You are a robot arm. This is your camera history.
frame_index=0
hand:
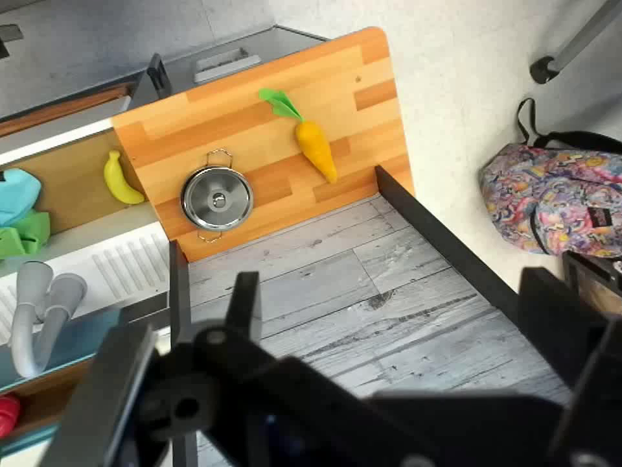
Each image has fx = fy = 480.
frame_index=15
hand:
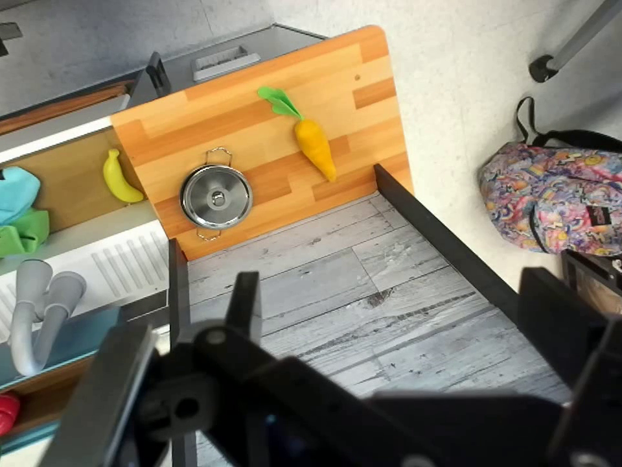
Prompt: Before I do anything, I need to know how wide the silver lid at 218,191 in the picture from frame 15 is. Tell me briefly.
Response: 0.099m, roughly.

